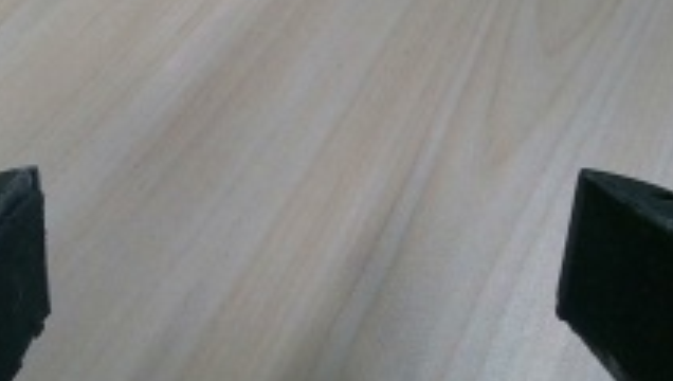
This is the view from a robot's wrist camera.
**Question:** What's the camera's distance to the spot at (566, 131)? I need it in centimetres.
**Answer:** 18.0 centimetres

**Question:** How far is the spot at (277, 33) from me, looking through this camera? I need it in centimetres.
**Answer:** 17.5 centimetres

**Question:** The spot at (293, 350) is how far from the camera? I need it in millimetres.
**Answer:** 140 millimetres

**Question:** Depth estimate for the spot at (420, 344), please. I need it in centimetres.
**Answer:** 14.7 centimetres

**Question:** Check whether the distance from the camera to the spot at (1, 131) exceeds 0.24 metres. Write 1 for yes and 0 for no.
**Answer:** 0

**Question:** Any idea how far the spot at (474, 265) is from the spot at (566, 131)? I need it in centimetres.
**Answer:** 4.7 centimetres

